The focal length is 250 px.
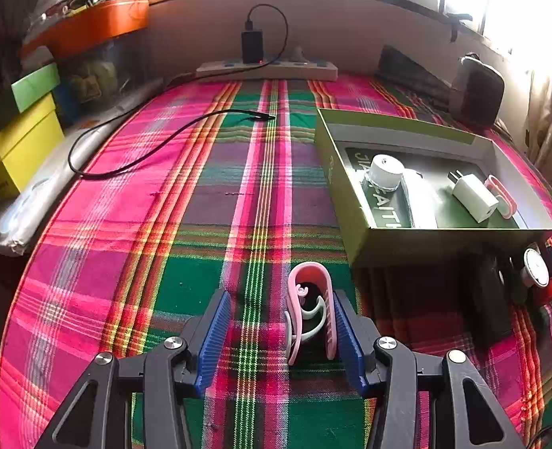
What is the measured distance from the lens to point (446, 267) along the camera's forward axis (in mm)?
138

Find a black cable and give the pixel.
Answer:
(162, 144)

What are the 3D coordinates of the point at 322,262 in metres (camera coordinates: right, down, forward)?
(0.028, 0.022, 0.142)

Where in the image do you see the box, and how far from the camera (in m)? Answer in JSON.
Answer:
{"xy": [417, 236], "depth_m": 0.114}

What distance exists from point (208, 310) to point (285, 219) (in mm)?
86

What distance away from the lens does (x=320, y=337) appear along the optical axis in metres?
0.11

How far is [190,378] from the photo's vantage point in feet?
0.21

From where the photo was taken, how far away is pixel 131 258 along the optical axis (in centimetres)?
14.1

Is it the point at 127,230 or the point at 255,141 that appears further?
the point at 255,141

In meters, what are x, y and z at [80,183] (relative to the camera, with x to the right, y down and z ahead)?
(-0.208, -0.046, 0.197)

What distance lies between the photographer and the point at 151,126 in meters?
0.26

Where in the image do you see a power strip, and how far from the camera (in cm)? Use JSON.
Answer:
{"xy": [267, 69], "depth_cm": 37.2}

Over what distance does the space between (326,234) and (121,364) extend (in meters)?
0.13

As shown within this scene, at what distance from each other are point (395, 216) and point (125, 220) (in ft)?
0.66

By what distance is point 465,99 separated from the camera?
0.30 m

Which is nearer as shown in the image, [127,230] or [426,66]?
[127,230]

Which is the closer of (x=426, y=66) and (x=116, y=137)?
(x=116, y=137)

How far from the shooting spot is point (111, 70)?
0.31m

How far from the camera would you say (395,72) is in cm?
42.8

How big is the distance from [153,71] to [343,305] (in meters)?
0.61
